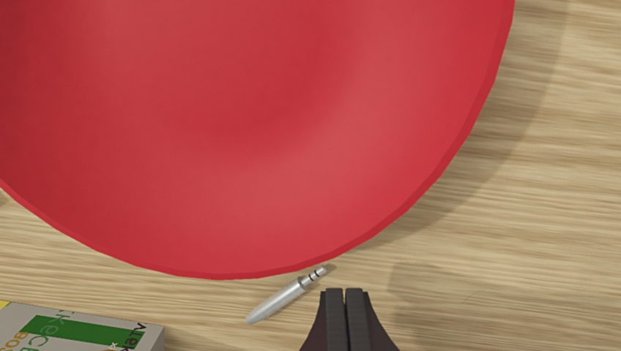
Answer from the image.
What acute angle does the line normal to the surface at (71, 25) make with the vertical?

Around 23 degrees.

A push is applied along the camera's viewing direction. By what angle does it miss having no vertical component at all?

Around 67 degrees.

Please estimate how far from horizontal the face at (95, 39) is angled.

Around 0 degrees.

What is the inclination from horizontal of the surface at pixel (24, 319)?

Around 90 degrees.

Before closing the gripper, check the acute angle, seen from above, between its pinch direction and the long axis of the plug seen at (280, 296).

Around 42 degrees.

